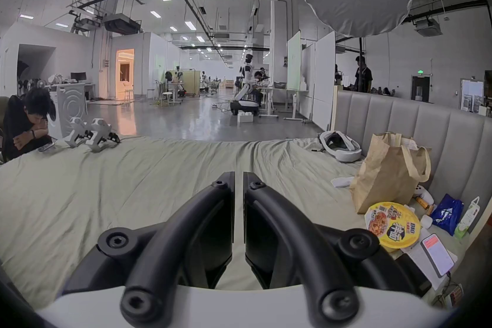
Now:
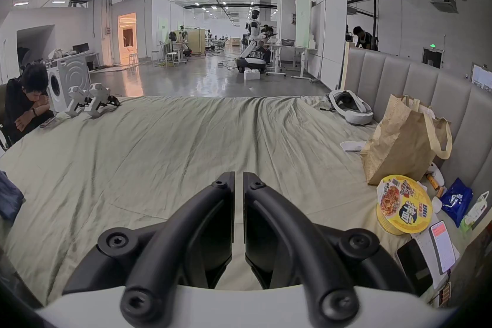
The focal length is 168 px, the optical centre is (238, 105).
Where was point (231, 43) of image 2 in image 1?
[225, 85]
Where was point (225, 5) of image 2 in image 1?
[219, 47]
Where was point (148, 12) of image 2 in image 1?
[146, 49]
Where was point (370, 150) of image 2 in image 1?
[357, 184]
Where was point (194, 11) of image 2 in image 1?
[189, 52]
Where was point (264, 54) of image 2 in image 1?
[256, 96]
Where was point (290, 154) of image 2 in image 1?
[285, 193]
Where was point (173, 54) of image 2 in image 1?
[168, 94]
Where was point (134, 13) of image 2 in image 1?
[133, 49]
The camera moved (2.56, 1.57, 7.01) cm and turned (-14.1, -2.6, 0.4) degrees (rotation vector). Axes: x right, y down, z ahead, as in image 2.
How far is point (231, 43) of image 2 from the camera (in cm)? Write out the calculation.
Same point in image 1: (225, 85)
Lens distortion: small
With the camera's turn undone = (225, 85) rotated by (14.1, 2.6, -0.4) degrees = (232, 41)
Parallax in y = 41 - 43 = -2 px, too small to triangulate
Estimated depth ≈ 637.3 cm
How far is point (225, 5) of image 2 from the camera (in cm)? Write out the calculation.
Same point in image 1: (219, 47)
Lens distortion: too large to triangulate
Estimated depth ≈ 613.3 cm
